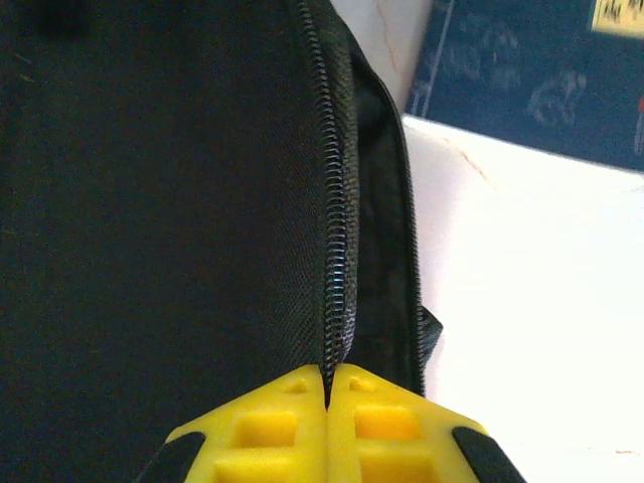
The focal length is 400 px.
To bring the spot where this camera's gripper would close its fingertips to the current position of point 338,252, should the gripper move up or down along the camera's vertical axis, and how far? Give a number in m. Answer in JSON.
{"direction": "up", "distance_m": 0.032}

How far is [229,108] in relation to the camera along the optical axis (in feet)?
0.59

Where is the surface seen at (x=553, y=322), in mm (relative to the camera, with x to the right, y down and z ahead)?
(118, 42, 200)

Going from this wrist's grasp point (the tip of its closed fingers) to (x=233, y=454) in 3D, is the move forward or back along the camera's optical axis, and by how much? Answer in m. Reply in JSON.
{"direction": "back", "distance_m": 0.035}

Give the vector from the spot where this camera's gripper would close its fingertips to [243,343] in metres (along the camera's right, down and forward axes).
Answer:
(-0.035, 0.008, 0.073)

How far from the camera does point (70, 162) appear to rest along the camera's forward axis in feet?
0.66

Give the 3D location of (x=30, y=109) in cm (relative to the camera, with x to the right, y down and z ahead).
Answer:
(-15.2, -6.8, 20.3)

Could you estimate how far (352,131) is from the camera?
0.333 ft

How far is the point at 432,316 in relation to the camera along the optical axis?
7.65 inches

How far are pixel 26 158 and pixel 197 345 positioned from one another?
0.13 m

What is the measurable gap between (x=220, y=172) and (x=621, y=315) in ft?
0.70

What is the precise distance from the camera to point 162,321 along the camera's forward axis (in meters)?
0.18

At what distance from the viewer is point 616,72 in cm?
20.9

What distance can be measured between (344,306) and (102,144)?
0.17 m

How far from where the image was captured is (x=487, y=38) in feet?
0.70

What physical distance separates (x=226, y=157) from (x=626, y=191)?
21.2 cm

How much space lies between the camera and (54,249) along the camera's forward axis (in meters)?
0.19

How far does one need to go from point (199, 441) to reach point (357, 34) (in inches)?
8.54

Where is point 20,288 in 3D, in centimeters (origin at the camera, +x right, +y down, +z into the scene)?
(-14.7, 2.3, 19.1)

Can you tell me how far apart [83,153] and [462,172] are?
0.20 metres

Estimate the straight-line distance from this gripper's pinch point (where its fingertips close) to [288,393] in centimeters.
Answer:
1.9

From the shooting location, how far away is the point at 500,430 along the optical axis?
19.1 centimetres
